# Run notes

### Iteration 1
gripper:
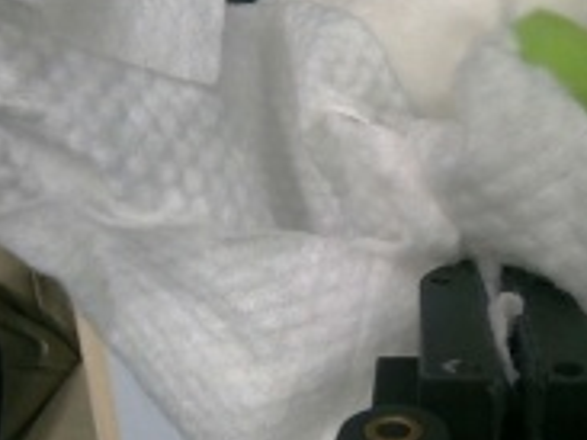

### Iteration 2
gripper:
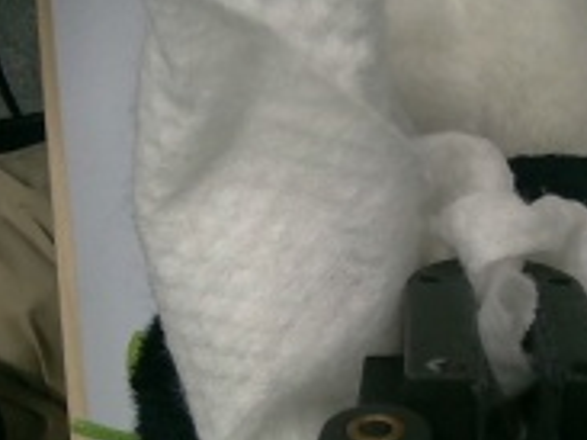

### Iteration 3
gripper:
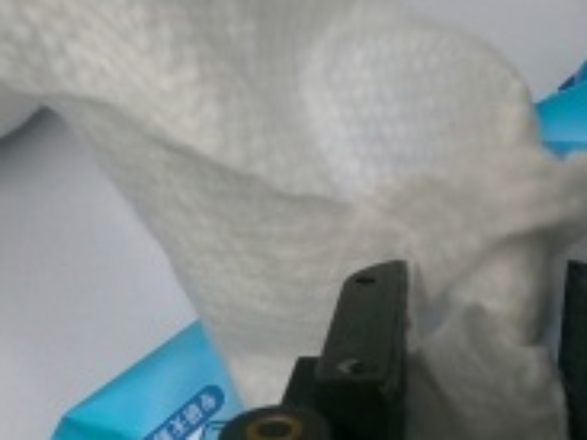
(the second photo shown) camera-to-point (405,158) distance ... 10.9 centimeters
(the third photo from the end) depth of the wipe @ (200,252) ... 11.2 centimeters
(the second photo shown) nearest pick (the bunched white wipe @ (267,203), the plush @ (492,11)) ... the bunched white wipe
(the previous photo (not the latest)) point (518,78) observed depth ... 16.2 centimeters
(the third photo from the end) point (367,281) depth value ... 10.5 centimeters
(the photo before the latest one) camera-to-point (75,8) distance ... 31.2 centimeters
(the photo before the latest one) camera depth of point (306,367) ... 10.2 centimeters
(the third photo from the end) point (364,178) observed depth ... 11.0 centimeters
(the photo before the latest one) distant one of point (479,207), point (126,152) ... point (126,152)
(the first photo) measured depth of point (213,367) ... 10.8 centimeters
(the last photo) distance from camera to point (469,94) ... 11.1 centimeters
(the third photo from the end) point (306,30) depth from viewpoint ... 12.3 centimeters
